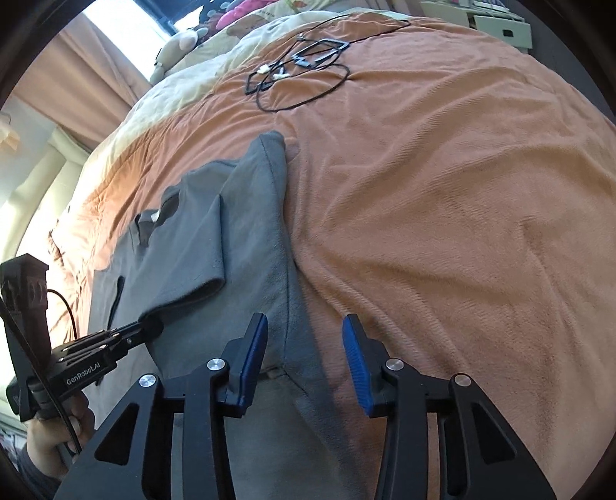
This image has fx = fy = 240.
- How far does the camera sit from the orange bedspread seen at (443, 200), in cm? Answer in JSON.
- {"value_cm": 14.0}
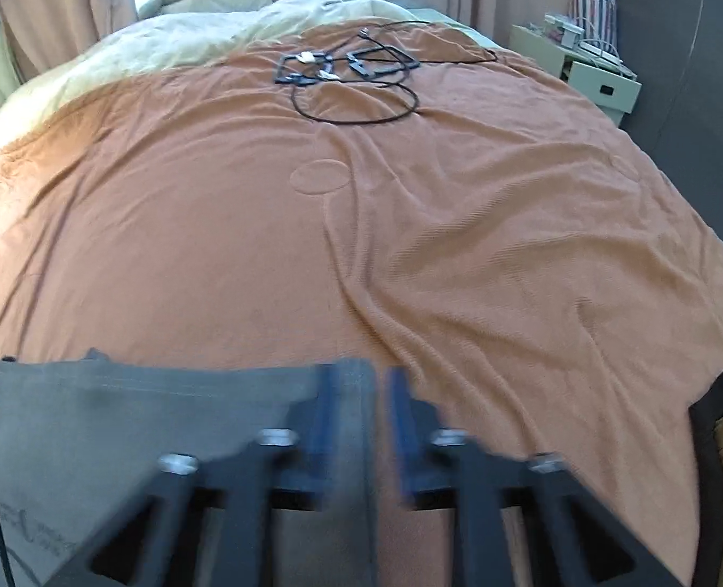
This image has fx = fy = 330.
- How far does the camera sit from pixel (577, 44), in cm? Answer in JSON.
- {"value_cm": 78.8}
